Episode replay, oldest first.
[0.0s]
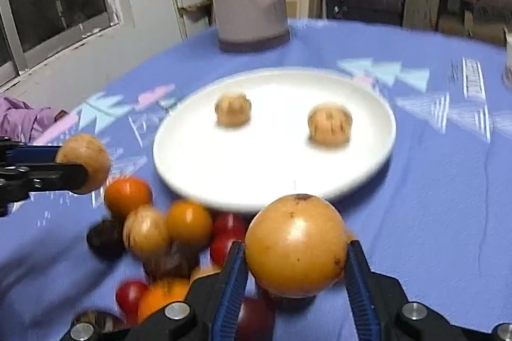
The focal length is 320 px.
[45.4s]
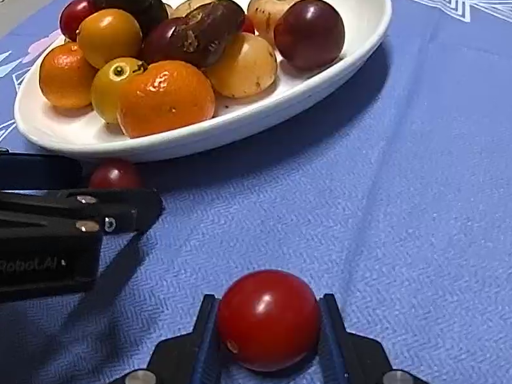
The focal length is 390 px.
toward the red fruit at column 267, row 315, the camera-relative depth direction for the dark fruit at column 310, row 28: closer
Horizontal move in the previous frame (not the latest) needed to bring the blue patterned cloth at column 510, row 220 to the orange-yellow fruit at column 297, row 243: left.
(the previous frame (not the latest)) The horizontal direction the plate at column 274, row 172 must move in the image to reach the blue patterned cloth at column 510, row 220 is right.
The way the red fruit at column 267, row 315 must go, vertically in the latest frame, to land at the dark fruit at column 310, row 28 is up.
